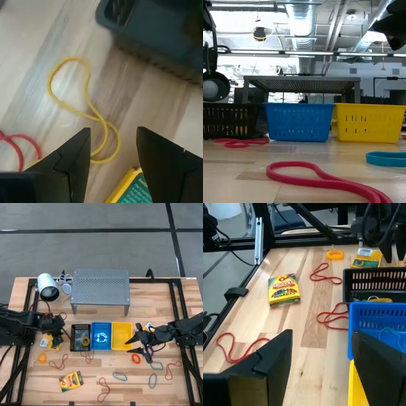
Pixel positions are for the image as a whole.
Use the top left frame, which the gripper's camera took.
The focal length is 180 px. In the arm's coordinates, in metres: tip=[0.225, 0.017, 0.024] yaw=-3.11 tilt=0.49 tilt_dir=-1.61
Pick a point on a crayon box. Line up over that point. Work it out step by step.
Crayon box: at (134, 189)
Going straight down, the gripper lands at: (110, 133)
Offset right in the image ~ 0.018 m
Offset up in the image ~ -0.041 m
Image right, in the arm's axes = (cos(yaw), sin(yaw)) = (cos(-3.11), sin(-3.11)) = (-1.000, -0.032)
Image up, in the arm's axes = (-sin(yaw), cos(yaw)) = (0.032, -1.000)
Move = offset right * image right + offset up * image up = 0.018 * (-1.000, -0.032) + (-0.041) * (0.032, -1.000) = (-0.019, 0.040) m
Goal = tip + move = (0.225, 0.017) + (-0.019, 0.040) = (0.206, 0.057) m
Length of the move = sqrt((-0.019)**2 + 0.040**2) = 0.044 m
Lined up before the move (within 0.02 m)? 0.044 >= 0.02, so no
